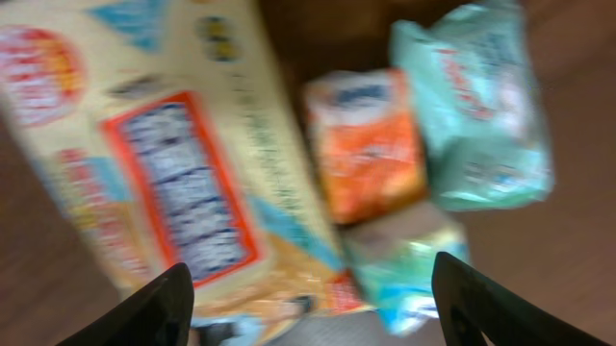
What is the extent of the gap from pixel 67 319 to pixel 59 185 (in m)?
0.09

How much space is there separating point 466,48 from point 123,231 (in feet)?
0.61

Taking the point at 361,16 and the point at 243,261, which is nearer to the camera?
the point at 243,261

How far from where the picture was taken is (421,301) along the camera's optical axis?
15.5cm

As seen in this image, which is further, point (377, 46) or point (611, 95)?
point (611, 95)

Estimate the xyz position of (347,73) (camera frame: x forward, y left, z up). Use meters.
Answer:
(0.157, -0.022, 0.050)

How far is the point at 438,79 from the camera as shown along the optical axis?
15.6 cm

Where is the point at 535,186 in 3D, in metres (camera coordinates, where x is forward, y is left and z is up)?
(0.164, -0.122, -0.008)

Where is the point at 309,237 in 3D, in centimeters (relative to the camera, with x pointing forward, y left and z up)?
(14.9, -0.2, -3.2)

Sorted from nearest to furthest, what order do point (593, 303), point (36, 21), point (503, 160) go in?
point (36, 21), point (503, 160), point (593, 303)

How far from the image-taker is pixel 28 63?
0.13m

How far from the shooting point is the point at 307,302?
151 millimetres

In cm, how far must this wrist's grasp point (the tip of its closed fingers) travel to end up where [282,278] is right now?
5.6

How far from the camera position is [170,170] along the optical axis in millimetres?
137

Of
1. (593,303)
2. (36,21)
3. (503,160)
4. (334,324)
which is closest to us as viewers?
(36,21)

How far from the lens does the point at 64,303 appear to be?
0.17 m

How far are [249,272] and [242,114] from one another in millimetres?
72

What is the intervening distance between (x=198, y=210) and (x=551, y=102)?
219 millimetres

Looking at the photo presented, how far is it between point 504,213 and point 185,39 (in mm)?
211

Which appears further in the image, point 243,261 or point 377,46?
point 377,46

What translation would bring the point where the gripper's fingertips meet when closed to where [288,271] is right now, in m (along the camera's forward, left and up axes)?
(0.053, 0.008, -0.012)

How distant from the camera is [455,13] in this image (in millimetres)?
163

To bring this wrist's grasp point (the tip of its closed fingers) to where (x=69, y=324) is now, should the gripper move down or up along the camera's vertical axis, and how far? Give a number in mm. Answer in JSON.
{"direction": "down", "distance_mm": 52}

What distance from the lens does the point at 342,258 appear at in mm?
157

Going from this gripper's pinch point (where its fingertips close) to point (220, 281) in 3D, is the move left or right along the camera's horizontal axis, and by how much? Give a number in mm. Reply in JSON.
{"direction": "left", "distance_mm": 38}

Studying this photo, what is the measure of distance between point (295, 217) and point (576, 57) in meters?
0.20

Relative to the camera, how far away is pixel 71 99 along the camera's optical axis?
0.13m
